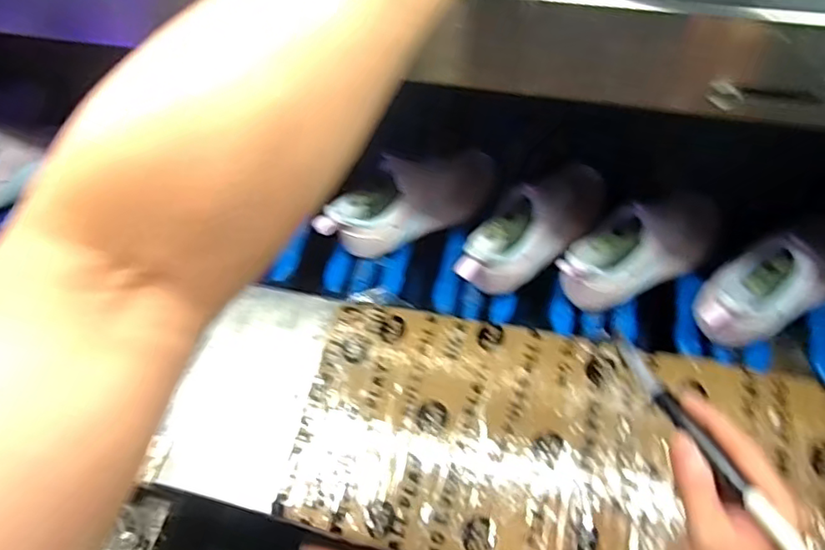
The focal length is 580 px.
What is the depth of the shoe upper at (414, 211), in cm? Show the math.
Edges: (319, 233), (491, 159)
Actual span: about 23.3 cm
Span in the image = sqrt((491 - 319)^2 + (233 - 159)^2) = 187 px
Distance from the camera = focal length * actual span / span in the image = 580 * 23.3 / 187 = 72.3 cm
